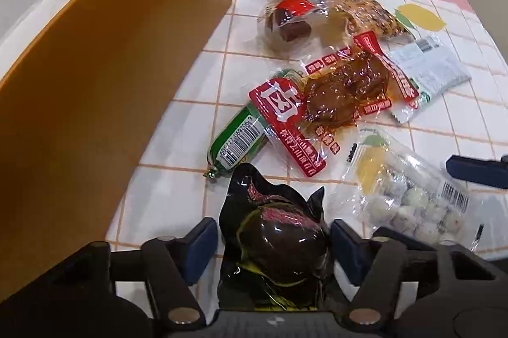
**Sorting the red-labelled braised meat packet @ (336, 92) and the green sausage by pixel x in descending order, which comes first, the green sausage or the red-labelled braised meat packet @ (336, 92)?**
The red-labelled braised meat packet

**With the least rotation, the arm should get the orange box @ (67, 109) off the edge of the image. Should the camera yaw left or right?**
Right

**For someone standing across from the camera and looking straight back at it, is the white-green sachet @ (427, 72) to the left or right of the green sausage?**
Left

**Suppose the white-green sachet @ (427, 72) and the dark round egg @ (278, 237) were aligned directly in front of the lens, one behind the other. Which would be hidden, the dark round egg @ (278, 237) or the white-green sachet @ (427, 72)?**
The white-green sachet

